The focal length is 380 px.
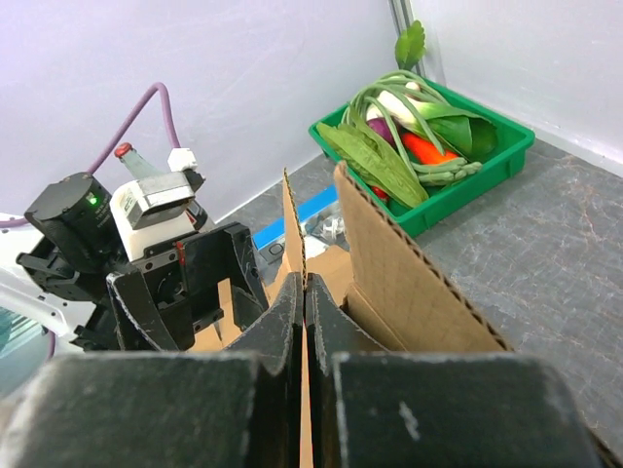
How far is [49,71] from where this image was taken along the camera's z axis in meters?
0.63

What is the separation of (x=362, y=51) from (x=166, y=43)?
0.40 meters

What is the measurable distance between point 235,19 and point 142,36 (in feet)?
0.54

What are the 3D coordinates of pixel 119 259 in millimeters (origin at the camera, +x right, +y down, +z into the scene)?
(-169, 22, 335)

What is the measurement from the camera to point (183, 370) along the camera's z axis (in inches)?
1.31

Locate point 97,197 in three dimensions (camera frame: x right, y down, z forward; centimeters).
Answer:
(-17.4, -3.0, 31.0)

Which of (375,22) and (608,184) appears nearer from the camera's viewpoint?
(608,184)

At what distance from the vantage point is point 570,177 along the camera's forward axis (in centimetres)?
54.5

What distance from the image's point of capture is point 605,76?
0.49 m

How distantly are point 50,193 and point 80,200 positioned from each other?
45 mm

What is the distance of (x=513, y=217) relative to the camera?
54.2cm

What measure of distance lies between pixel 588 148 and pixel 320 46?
0.52m

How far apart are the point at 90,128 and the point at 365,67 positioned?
576 mm

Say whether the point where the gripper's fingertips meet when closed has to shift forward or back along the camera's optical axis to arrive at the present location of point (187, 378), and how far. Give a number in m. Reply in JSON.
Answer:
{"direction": "back", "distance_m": 0.116}

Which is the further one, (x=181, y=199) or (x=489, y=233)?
(x=489, y=233)

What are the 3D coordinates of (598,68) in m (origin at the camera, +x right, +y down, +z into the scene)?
(0.378, -0.217, 0.494)

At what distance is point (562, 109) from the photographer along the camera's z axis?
0.58 m

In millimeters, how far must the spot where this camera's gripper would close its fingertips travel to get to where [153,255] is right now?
181

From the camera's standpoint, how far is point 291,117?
2.760 feet

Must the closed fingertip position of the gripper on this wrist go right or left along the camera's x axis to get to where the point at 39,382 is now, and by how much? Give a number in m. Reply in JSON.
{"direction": "left", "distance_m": 0.021}

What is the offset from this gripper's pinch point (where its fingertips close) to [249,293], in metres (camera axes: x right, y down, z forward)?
(-0.049, 0.032, 0.176)

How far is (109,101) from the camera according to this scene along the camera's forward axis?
691 millimetres

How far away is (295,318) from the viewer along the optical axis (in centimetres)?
10.4

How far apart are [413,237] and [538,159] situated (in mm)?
231

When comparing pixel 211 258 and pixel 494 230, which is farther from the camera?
pixel 494 230

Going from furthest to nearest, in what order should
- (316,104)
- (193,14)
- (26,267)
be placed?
(316,104)
(193,14)
(26,267)

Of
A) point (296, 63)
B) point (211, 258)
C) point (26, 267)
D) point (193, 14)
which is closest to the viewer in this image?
point (211, 258)
